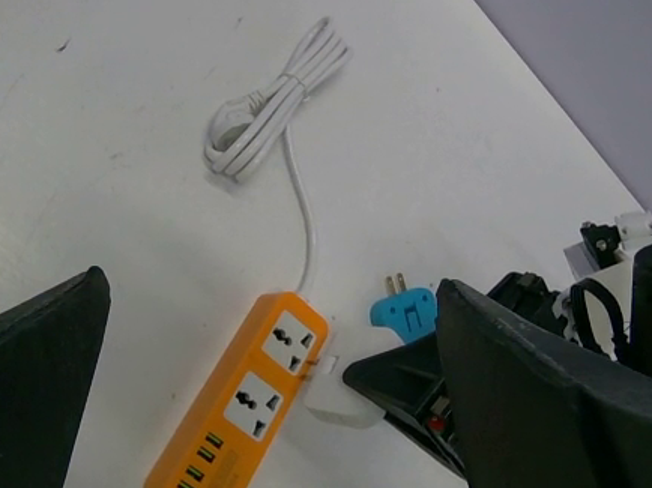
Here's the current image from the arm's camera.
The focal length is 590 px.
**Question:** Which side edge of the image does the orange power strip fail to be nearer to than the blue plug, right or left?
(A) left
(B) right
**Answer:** B

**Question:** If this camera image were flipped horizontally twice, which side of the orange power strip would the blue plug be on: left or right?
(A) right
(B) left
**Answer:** A

